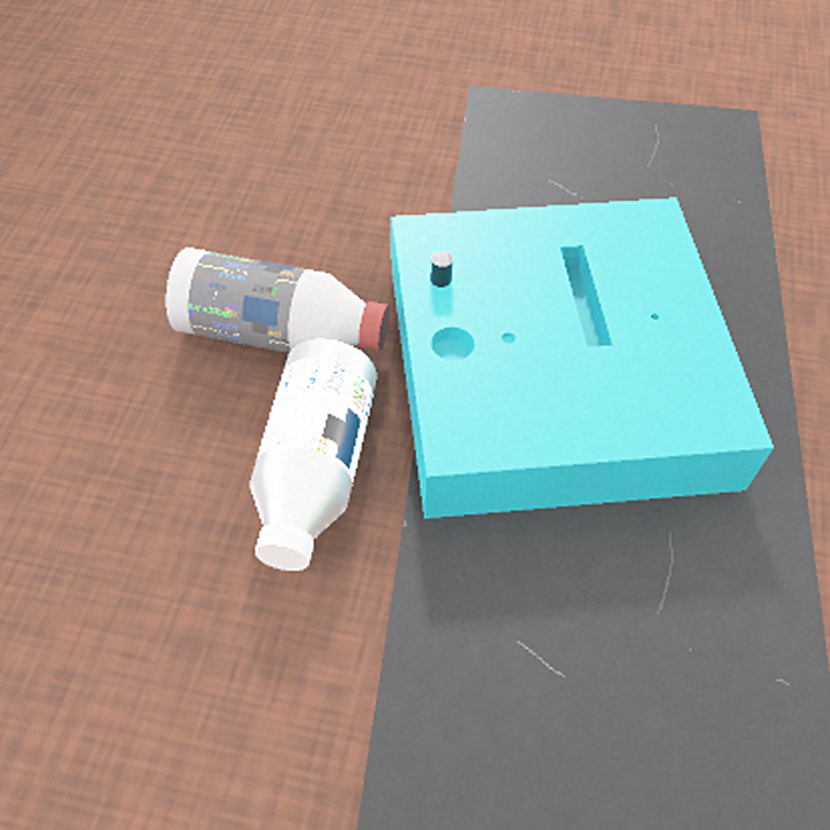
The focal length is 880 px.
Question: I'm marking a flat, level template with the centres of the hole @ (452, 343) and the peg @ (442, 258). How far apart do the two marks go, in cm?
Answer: 5.4

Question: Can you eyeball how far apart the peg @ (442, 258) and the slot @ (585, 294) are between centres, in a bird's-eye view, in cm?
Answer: 9.2

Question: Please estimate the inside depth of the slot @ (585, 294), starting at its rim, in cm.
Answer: 2.1

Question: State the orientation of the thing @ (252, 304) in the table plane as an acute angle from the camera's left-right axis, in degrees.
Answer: 13

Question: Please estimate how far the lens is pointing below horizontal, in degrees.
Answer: 54

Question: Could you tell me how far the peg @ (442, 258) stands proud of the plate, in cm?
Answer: 1.8

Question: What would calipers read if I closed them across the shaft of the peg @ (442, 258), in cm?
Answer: 1.4

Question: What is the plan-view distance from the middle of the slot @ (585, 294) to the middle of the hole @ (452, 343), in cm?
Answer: 9.5

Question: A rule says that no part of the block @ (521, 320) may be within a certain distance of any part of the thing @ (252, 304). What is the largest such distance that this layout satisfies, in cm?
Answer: 0.7

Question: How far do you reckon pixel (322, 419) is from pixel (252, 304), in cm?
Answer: 10.6

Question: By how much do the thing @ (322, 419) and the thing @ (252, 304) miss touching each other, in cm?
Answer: 1.6

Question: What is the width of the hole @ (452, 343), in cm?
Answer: 2.7

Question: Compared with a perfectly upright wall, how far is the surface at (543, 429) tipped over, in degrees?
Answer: 90

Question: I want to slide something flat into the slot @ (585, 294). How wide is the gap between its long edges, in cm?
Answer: 1.6

